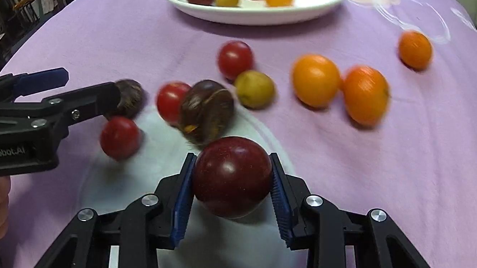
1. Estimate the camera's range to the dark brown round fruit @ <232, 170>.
0.090 m
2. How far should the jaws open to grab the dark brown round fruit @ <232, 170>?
0.036 m
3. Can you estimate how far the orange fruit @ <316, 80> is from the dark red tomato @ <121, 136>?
0.138 m
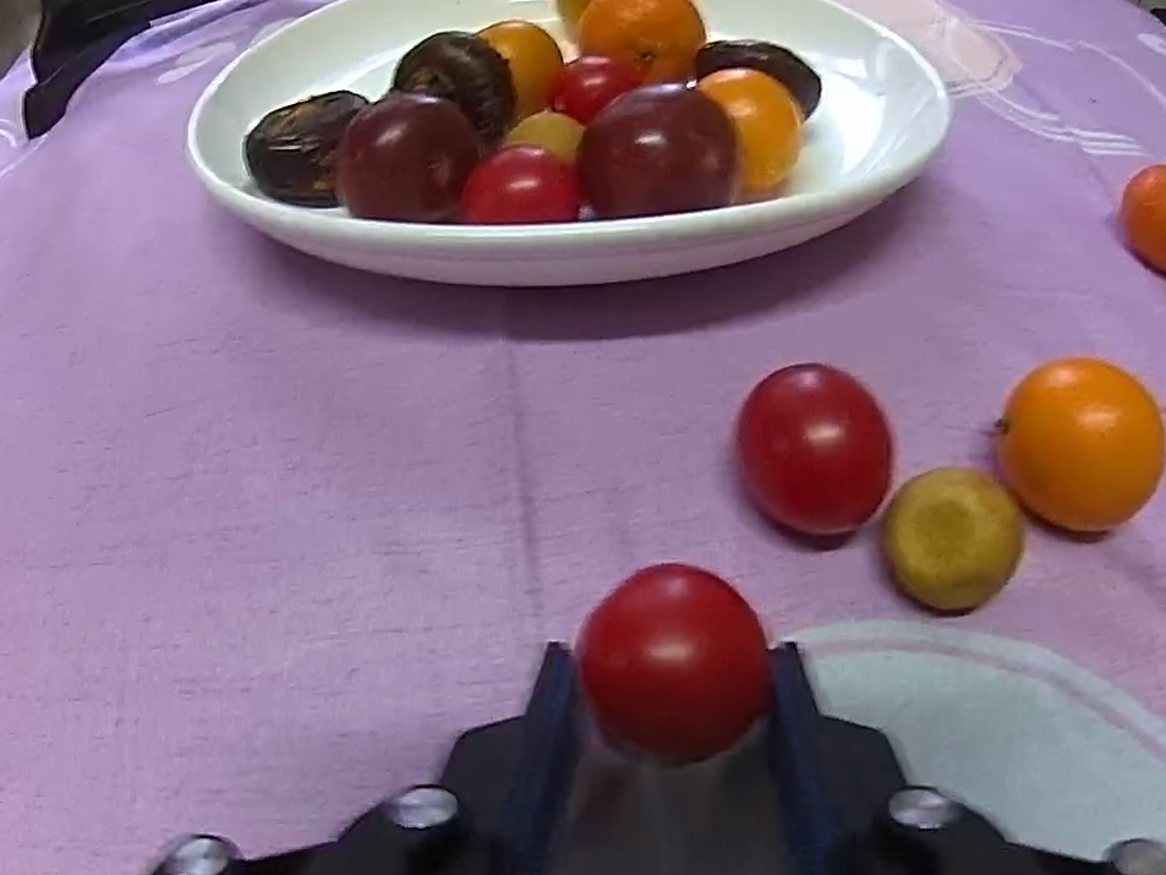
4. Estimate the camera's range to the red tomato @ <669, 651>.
0.106 m
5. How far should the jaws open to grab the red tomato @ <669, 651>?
0.028 m
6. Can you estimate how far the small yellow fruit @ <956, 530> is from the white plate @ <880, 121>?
0.172 m
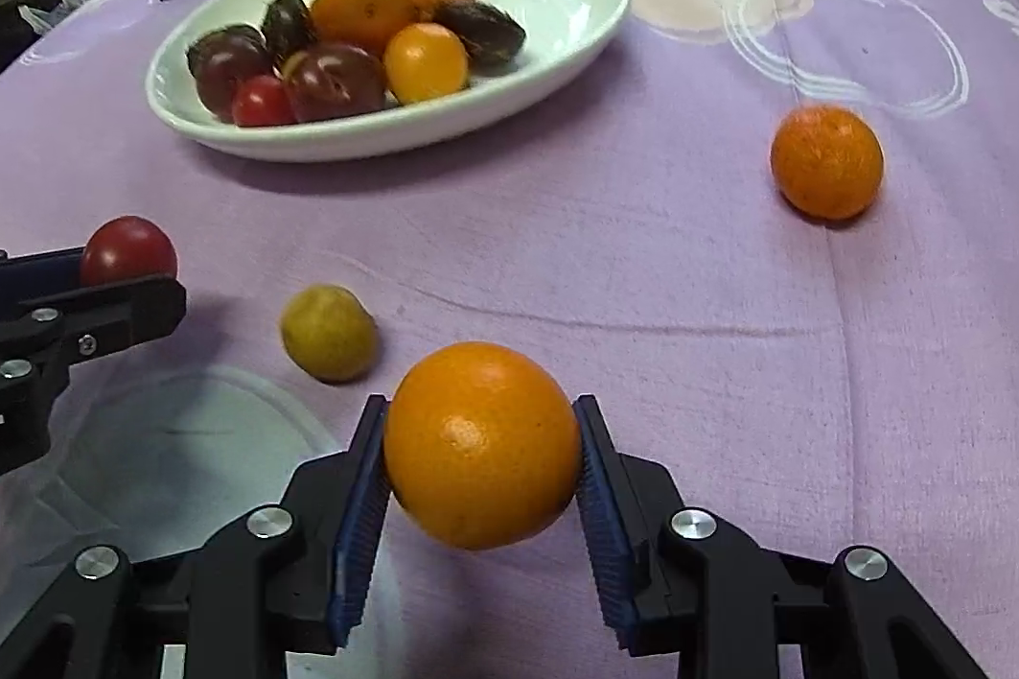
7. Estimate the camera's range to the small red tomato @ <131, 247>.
0.146 m
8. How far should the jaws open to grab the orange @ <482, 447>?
0.034 m
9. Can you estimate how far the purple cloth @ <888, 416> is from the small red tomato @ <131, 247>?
0.223 m
